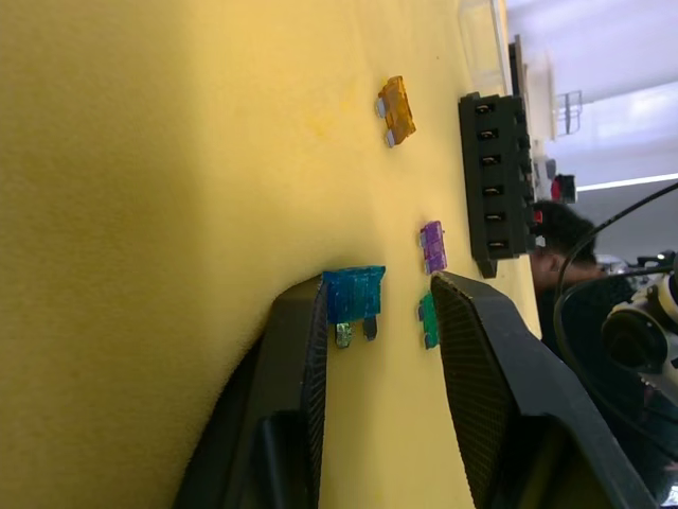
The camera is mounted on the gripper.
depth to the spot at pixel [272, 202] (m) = 0.080
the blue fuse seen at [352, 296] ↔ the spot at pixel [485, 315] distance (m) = 0.030
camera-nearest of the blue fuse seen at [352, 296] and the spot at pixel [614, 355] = blue fuse seen at [352, 296]
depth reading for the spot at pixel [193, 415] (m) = 0.062
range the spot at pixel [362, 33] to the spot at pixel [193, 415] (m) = 0.113
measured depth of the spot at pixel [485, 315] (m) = 0.070
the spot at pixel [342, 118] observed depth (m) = 0.107
